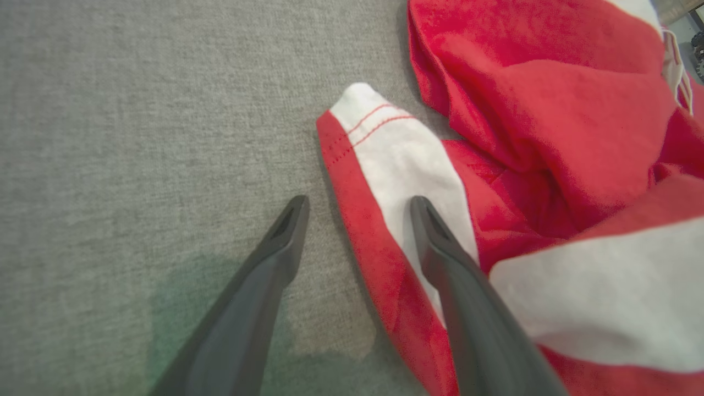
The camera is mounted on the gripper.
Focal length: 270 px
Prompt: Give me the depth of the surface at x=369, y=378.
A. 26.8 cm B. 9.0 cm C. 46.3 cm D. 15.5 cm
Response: B

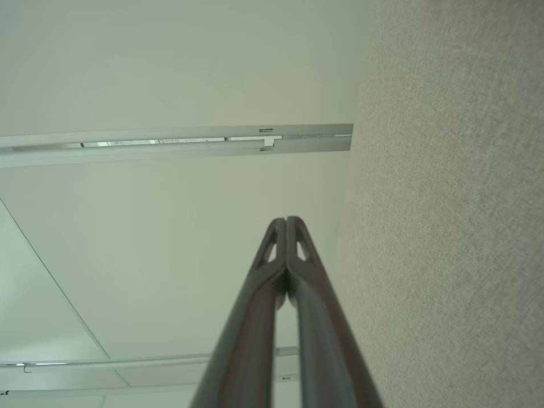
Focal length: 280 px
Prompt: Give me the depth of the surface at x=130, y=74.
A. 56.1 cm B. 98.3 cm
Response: A

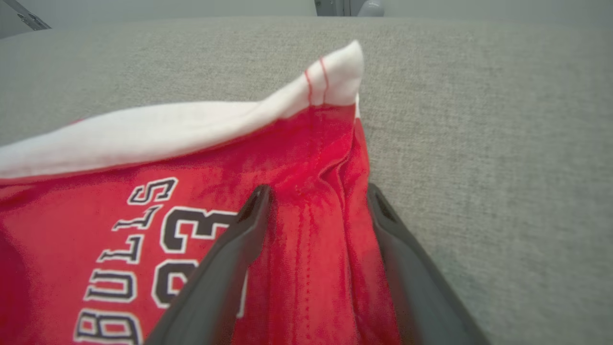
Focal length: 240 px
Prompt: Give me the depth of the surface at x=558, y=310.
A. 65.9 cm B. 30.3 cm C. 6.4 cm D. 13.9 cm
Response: C

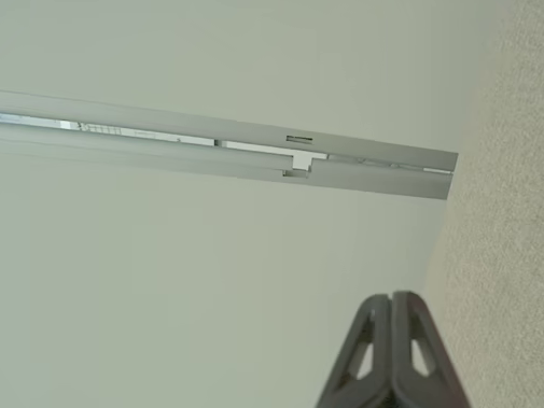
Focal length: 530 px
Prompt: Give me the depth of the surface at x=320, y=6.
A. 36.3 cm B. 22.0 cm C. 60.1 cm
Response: C

